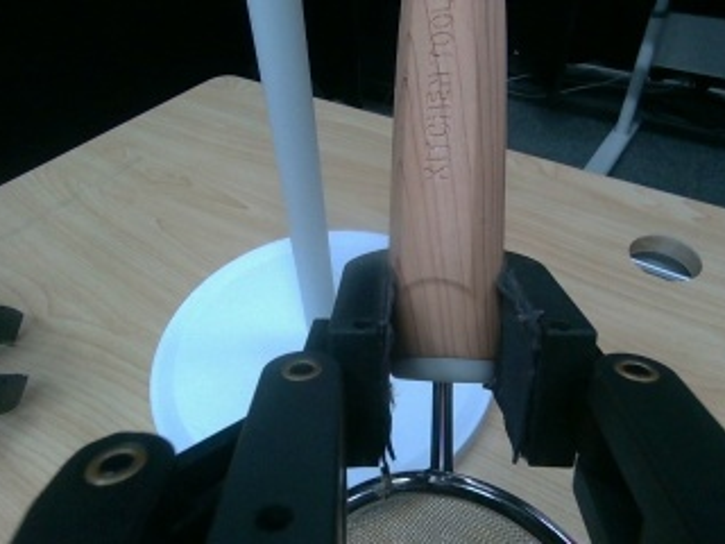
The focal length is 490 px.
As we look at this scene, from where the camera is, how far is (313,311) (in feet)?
0.937

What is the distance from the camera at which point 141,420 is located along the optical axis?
0.950 feet

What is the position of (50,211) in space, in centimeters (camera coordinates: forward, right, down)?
(44.5, -27.3, -5.3)

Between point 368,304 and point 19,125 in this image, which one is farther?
point 19,125

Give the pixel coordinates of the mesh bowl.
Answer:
(445, 515)

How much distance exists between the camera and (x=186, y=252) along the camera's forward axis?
39.2 centimetres

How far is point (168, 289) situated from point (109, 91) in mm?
1251

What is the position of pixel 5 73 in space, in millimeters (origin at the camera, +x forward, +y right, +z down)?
(1164, -813, -453)

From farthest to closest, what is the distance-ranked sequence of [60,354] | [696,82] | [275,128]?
1. [696,82]
2. [60,354]
3. [275,128]

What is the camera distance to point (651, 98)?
1661 mm

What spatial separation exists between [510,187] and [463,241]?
1.162 ft

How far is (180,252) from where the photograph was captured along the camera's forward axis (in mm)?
393

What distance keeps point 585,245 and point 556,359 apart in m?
0.324

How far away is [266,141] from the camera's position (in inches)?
20.12

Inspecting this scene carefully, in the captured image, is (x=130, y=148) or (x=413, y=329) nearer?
(x=413, y=329)

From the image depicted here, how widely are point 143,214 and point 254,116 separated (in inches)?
7.18

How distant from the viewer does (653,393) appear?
6.5 cm

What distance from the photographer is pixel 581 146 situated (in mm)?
1527
